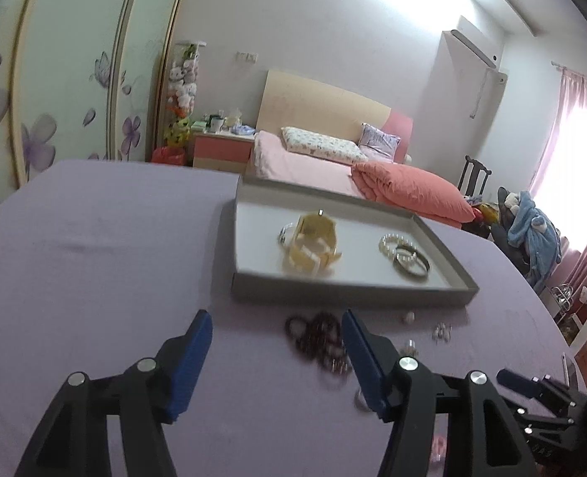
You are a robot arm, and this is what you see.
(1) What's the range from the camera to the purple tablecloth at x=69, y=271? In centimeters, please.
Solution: 17.6 cm, roughly.
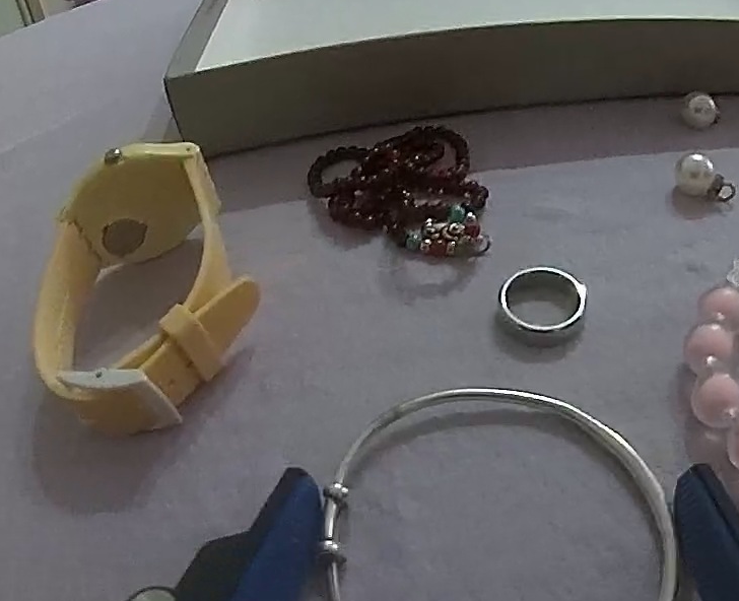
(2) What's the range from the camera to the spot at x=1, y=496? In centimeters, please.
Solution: 14.0 cm, roughly.
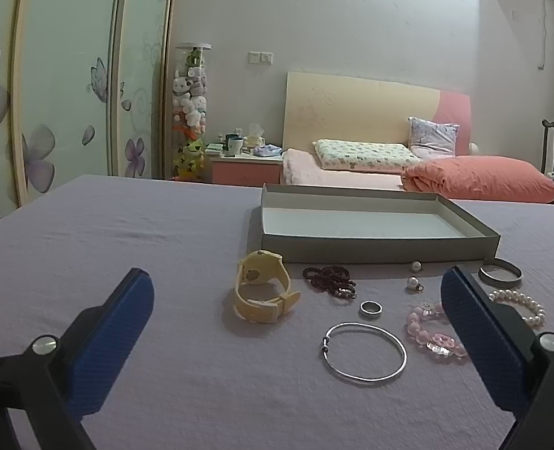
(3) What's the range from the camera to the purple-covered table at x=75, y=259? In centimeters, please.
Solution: 36.3 cm, roughly.
